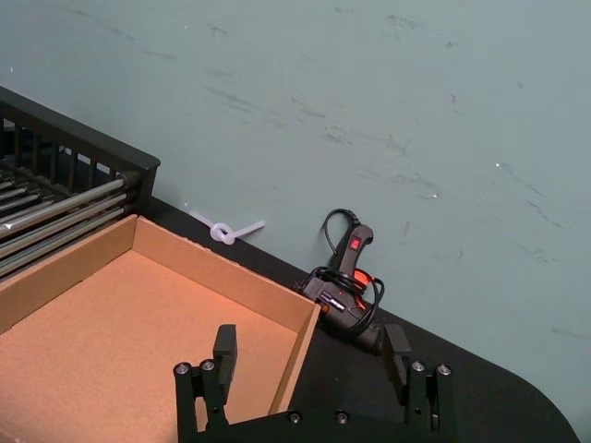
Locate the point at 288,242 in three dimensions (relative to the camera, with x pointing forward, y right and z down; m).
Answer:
(0.442, -0.011, 0.019)

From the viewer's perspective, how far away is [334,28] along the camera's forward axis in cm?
34.4

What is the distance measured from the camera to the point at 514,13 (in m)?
0.30

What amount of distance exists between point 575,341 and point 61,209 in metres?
0.51

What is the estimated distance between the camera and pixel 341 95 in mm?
364

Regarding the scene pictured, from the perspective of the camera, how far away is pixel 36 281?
0.26 meters

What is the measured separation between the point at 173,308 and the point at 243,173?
6.98 inches

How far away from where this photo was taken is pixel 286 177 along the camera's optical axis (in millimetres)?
412

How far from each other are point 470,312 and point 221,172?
330mm

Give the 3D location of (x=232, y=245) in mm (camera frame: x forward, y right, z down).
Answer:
(442, -79, 23)

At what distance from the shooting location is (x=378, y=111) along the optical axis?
0.36 metres

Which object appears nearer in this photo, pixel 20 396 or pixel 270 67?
pixel 20 396

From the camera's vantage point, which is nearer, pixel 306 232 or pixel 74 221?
pixel 74 221

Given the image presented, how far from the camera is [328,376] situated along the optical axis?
1.048ft

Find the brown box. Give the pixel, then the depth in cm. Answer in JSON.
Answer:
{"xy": [223, 268], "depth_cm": 34.9}

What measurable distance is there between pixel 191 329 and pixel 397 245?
0.23 meters

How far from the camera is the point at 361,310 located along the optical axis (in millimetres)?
365

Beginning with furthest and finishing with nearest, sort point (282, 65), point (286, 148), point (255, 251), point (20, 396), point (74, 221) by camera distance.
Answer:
point (255, 251) > point (286, 148) > point (282, 65) > point (74, 221) > point (20, 396)
